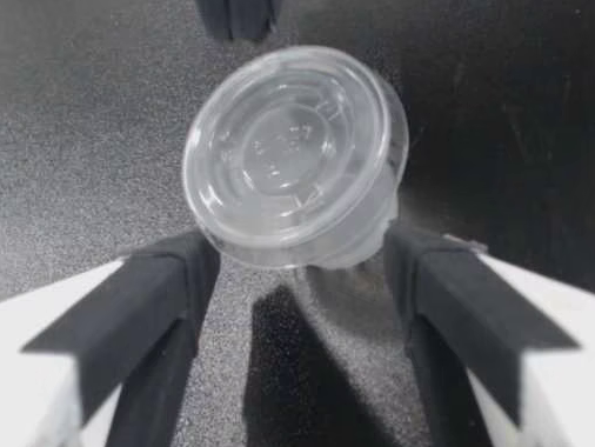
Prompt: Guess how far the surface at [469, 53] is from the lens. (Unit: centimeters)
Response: Estimated at 16.9 centimeters.

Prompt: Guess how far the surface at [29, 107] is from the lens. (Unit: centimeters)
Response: Estimated at 21.8 centimeters.

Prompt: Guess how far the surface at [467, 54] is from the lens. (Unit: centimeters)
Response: Estimated at 16.9 centimeters.

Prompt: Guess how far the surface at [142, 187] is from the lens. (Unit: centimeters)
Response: Estimated at 18.7 centimeters.

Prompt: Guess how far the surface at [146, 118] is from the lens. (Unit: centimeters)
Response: Estimated at 19.8 centimeters.

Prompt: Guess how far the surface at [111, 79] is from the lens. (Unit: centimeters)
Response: Estimated at 21.0 centimeters.

